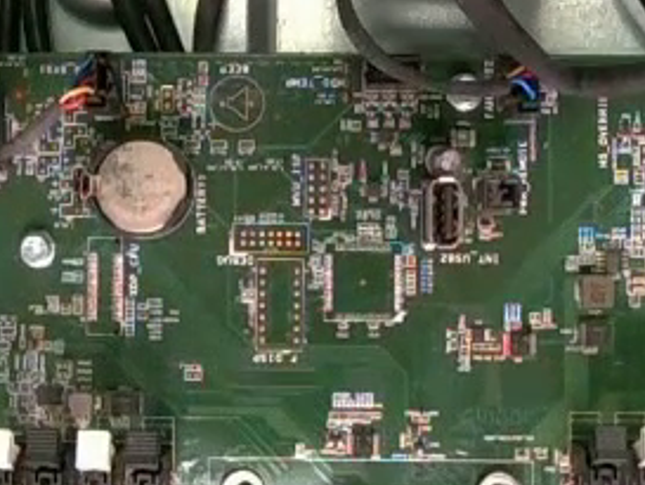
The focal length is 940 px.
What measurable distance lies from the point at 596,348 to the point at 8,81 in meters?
0.144

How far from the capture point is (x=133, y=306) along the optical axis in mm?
208

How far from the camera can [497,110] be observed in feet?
0.679

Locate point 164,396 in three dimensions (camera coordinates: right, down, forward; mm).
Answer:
(-35, 34, 208)

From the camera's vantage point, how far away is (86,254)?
208 mm

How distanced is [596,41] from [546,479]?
0.101 meters

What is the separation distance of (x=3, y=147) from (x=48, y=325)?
0.041 metres

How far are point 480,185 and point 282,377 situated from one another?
2.37 inches

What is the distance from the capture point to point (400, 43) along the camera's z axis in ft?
0.720

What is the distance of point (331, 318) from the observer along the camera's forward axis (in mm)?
207

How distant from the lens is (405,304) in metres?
0.207

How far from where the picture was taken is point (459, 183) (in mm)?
205

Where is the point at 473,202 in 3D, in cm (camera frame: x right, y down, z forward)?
(3.3, -0.9, 20.6)

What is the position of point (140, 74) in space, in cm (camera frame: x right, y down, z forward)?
(-4.1, -3.8, 20.7)

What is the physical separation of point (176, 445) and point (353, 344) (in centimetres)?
4.5

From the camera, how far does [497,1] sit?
0.505 feet

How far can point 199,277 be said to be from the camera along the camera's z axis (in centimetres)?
20.7

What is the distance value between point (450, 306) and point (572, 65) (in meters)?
0.059
